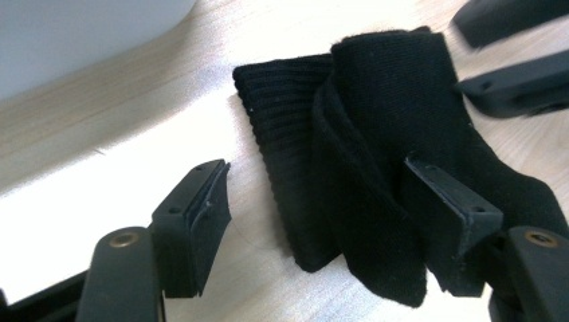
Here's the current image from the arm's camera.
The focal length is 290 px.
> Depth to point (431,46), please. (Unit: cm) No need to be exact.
9 cm
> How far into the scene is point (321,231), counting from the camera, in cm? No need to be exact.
10 cm
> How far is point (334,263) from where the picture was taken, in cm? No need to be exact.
12 cm
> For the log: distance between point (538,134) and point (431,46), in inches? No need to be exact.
4 in
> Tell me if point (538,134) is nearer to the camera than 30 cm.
yes
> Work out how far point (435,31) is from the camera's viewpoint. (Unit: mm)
146 mm
